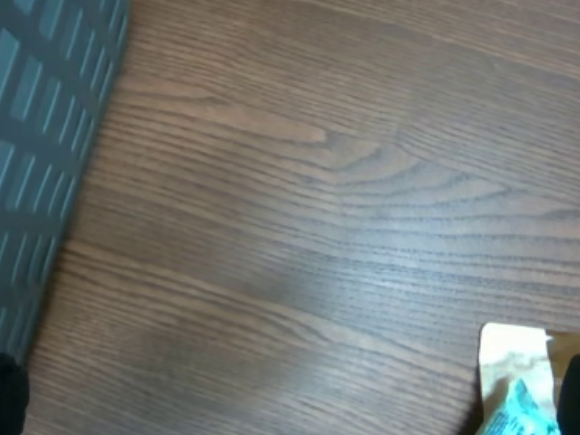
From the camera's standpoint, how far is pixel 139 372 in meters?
0.330

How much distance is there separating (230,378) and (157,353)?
5.1cm

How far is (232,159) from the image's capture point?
0.347m

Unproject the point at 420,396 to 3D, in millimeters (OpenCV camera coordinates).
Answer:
(86, 118, 336)

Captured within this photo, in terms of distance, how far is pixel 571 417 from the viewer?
0.085 metres

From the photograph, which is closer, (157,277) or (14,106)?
(14,106)

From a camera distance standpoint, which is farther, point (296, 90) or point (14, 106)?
point (296, 90)

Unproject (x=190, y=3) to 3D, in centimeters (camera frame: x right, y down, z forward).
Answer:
(-7.1, -15.3, 35.7)

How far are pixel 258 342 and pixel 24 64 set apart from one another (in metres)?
0.214

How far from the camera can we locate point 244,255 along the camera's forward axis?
0.340 meters

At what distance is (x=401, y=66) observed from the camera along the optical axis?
0.359 meters

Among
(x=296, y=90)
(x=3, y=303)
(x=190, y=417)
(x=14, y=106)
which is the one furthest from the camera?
(x=296, y=90)

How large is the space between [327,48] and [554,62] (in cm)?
16.6

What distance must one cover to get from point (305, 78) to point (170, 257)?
155 millimetres

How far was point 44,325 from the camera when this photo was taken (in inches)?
13.01

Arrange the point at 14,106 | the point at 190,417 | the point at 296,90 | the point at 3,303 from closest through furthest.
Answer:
the point at 14,106 < the point at 3,303 < the point at 190,417 < the point at 296,90

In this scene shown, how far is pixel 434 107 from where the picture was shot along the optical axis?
357 millimetres

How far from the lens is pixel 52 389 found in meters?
0.327

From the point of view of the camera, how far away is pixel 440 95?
35.8 cm

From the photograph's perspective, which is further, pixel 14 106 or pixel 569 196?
pixel 569 196

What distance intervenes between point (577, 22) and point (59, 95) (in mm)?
359

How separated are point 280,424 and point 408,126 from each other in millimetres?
219

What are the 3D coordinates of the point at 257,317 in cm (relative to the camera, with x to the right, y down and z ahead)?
(-2.2, 6.6, 33.7)
